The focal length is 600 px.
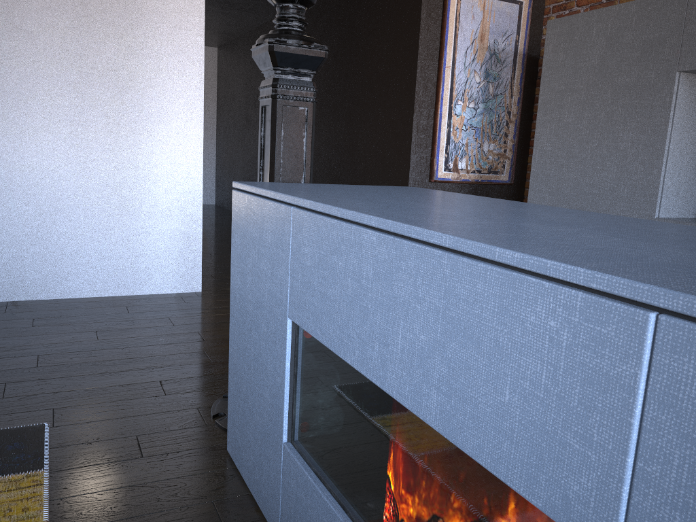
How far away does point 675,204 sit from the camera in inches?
123

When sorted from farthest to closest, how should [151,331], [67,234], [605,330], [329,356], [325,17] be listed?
1. [325,17]
2. [67,234]
3. [151,331]
4. [329,356]
5. [605,330]

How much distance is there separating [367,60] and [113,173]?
2.37 metres

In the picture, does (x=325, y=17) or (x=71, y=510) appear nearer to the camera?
(x=71, y=510)

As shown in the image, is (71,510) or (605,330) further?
(71,510)

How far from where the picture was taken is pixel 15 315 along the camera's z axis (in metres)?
3.18

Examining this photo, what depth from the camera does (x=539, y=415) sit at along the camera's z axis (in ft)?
2.12

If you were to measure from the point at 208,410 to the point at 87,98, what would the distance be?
215 cm

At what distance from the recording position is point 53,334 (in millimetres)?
2899

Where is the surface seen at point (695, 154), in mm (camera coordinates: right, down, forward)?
(1796, -570, 3113)

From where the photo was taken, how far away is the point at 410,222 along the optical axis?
904 millimetres

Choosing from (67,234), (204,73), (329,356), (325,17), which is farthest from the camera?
(204,73)

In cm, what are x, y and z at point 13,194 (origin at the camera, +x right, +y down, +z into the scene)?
(-185, -39, 334)

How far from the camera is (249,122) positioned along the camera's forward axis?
7.91m

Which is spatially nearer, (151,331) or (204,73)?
(151,331)

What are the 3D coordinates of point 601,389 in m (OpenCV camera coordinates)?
(0.24, 0.12, 0.57)

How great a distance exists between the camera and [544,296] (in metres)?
0.63

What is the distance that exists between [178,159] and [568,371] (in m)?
3.41

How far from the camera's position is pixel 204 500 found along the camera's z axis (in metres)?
1.62

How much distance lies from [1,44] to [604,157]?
10.9ft

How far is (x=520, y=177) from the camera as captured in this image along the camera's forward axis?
488cm

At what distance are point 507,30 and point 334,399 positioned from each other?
4.07 metres

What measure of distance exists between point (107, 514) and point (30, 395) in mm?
890
